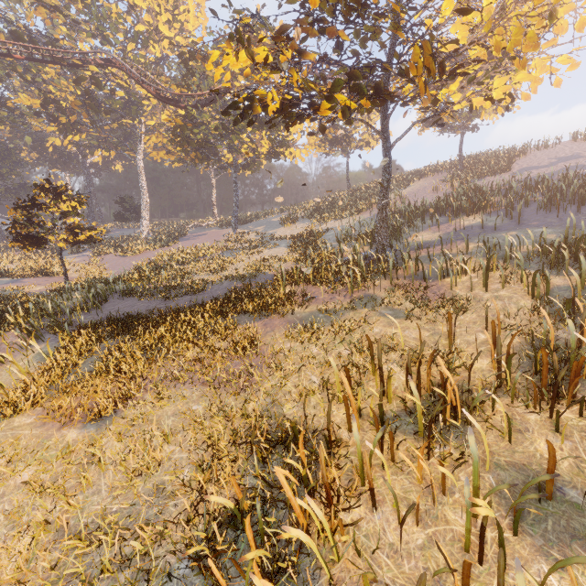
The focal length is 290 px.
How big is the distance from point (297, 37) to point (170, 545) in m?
11.0

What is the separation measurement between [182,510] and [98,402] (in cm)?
489

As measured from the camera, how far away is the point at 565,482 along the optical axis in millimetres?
3818

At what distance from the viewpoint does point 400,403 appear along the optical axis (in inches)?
224

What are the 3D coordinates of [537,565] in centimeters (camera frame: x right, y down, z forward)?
(261, 290, 312)

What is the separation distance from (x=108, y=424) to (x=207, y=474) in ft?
12.5

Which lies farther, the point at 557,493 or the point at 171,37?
the point at 171,37

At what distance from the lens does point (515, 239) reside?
41.4 feet

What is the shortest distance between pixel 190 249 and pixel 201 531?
24683 millimetres

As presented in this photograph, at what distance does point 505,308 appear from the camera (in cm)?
819

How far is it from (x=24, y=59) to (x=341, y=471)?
153 ft

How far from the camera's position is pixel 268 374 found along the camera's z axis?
7328 mm

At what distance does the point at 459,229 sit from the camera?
15.9 meters

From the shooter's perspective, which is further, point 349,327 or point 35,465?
point 349,327

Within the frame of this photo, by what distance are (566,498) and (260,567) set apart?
385cm

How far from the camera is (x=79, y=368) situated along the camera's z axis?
30.6 feet

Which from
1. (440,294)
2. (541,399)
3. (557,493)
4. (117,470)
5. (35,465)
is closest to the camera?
(557,493)

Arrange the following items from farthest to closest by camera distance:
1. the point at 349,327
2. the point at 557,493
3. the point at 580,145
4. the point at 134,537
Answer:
the point at 580,145 > the point at 349,327 > the point at 134,537 > the point at 557,493

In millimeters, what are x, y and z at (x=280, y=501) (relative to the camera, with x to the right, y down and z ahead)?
(-176, 2963, 4168)

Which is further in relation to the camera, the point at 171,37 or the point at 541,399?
the point at 171,37

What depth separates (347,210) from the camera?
29.1 metres

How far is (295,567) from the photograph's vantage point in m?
3.54

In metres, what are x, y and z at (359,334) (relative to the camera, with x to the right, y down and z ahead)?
(1.86, 1.17, 8.23)
